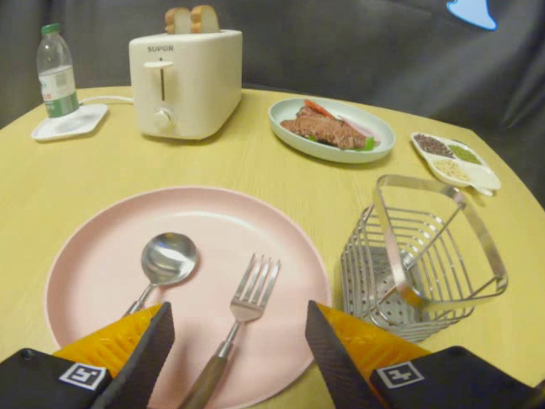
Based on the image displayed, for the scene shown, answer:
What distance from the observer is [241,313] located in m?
0.193

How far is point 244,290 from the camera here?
20.9 cm

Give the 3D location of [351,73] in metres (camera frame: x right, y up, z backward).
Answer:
(0.213, 0.386, -0.626)

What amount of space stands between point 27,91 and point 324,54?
3.067ft

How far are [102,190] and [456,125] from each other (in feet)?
2.881

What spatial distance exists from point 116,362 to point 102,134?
42.6 centimetres

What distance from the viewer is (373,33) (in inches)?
20.83

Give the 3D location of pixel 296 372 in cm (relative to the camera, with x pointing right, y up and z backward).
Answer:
(1.8, -11.9, -14.1)

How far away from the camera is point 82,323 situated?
0.510 feet

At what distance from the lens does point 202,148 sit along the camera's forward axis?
0.371 m

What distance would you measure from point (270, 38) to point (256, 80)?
5.61 inches

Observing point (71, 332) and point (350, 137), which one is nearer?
point (71, 332)

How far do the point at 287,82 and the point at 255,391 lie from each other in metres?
0.738

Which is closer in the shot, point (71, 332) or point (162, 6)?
point (71, 332)

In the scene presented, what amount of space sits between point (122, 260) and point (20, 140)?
42.8 centimetres

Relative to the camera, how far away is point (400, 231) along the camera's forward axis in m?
0.275

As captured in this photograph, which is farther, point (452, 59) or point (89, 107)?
point (452, 59)

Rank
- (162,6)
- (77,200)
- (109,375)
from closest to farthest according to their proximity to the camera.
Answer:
(109,375) < (77,200) < (162,6)

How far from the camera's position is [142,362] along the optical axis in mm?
84

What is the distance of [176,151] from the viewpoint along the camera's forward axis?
360 millimetres

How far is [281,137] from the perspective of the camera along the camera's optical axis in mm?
380

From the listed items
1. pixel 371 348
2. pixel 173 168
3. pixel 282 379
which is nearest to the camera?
pixel 371 348

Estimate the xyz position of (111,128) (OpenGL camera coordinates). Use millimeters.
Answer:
(-272, 151, -399)
